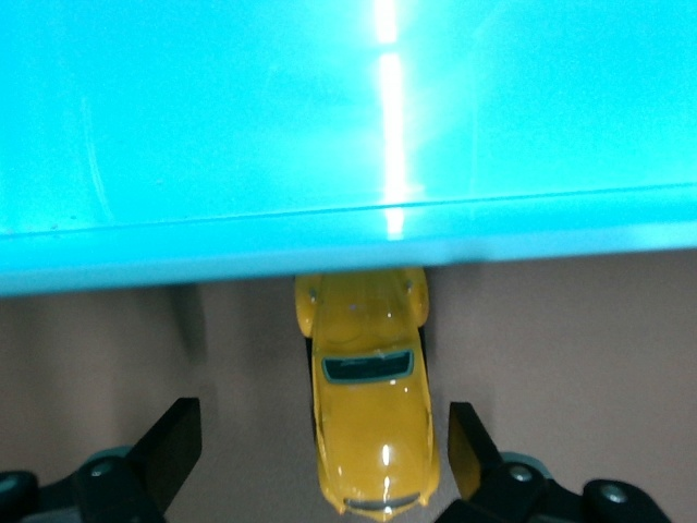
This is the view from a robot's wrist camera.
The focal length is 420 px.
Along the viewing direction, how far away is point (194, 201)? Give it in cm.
16.2 centimeters
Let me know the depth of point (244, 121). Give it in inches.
6.3 inches
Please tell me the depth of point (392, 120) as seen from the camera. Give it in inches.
6.3 inches
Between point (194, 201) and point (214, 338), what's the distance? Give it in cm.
5.5 centimeters
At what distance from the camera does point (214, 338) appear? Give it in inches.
6.7 inches
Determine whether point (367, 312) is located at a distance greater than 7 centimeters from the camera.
yes
